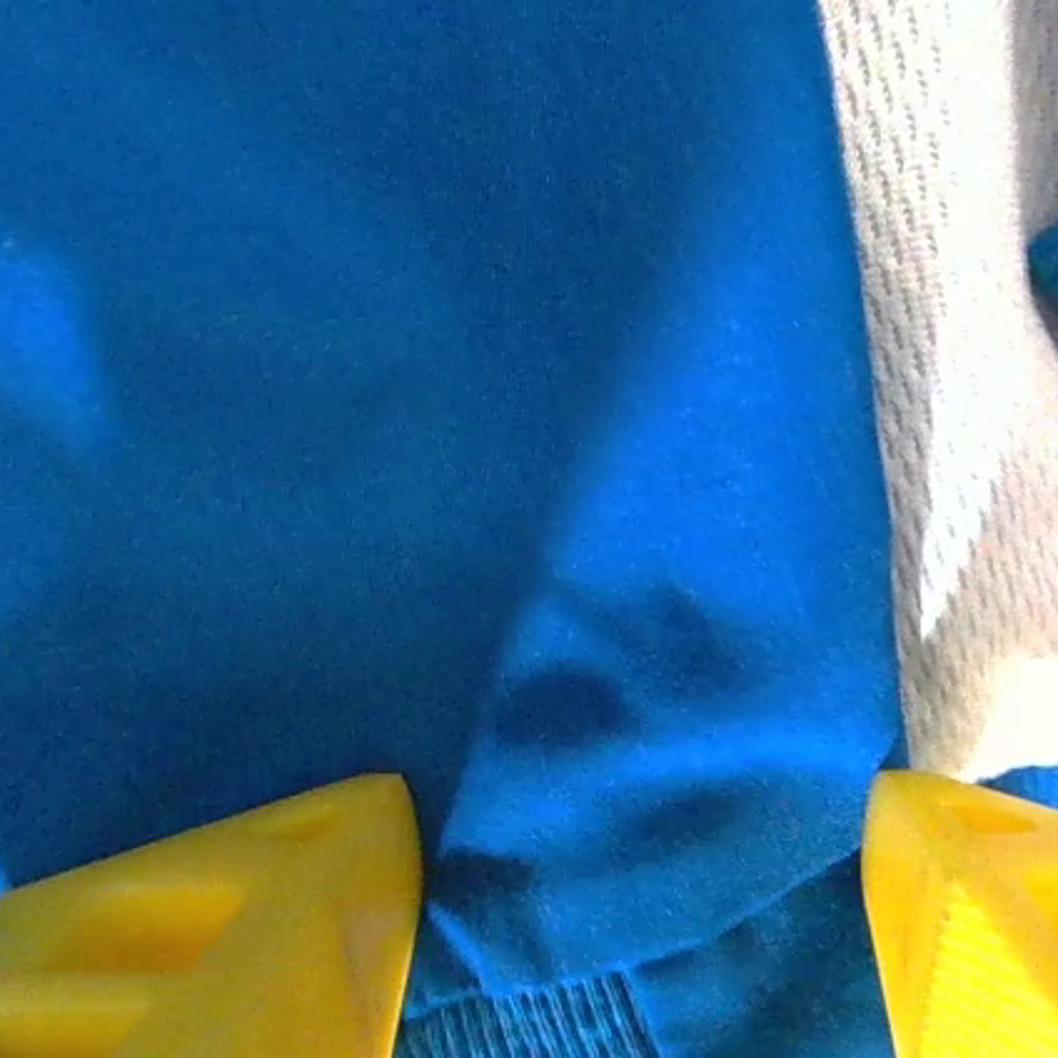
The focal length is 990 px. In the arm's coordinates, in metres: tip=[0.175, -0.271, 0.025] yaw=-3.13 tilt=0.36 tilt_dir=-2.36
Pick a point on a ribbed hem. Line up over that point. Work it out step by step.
Ribbed hem: pixel (585, 1019)
Spot straight below the gripper: (634, 813)
Error right in the image ~ -0.005 m
Error up in the image ~ -0.023 m
Image right, in the arm's axes = (cos(yaw), sin(yaw)) = (cos(-3.13), sin(-3.13)) = (-1.000, -0.012)
Image up, in the arm's axes = (-sin(yaw), cos(yaw)) = (0.012, -1.000)
Move = error right * image right + error up * image up = -0.005 * (-1.000, -0.012) + (-0.023) * (0.012, -1.000) = (0.005, 0.023) m
Goal = tip + move = (0.175, -0.271) + (0.005, 0.023) = (0.180, -0.248) m
Distance to move = sqrt(0.005**2 + 0.023**2) = 0.024 m
Lined up to begin with (within 0.02 m)? 0.024 >= 0.02, so no
